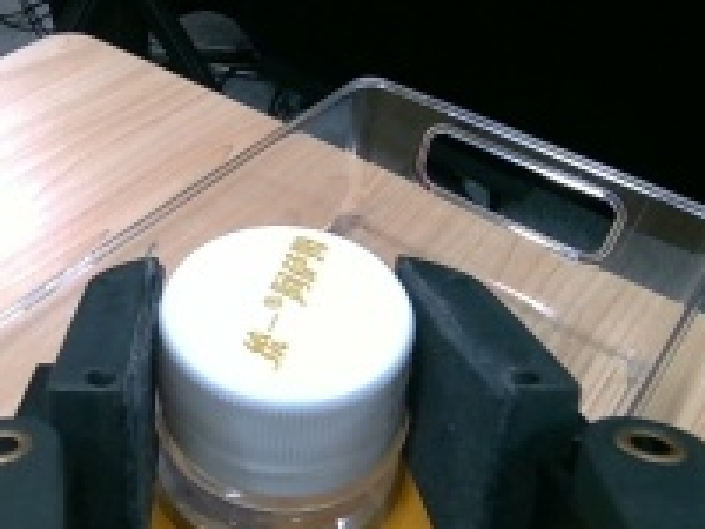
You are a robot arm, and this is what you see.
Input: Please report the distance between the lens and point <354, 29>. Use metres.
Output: About 1.410 metres.
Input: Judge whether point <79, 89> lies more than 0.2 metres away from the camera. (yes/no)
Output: Yes.
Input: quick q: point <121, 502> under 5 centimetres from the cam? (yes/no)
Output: No.
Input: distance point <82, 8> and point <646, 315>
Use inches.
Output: Looks like 48.8 inches.
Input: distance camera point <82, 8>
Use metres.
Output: That's 1.309 metres.
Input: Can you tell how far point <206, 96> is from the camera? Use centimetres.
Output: It's roughly 46.5 centimetres from the lens.
